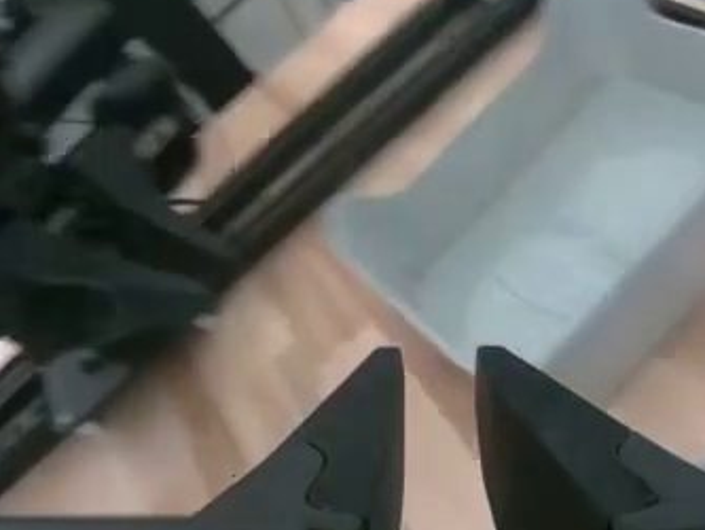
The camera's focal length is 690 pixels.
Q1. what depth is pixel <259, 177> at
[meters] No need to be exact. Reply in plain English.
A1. Measured from the camera, pixel <259, 177> is 0.48 m away.

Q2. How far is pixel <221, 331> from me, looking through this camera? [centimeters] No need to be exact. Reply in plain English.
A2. The z-distance from the camera to pixel <221, 331> is 45 cm.

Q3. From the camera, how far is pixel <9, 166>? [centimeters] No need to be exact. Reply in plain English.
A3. Pixel <9, 166> lies at roughly 27 cm from the camera.

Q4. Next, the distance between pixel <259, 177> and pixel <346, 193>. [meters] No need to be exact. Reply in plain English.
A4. The real-world distance between pixel <259, 177> and pixel <346, 193> is approximately 0.07 m.

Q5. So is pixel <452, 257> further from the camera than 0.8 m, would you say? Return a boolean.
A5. false

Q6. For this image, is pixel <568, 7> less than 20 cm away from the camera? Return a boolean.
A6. false

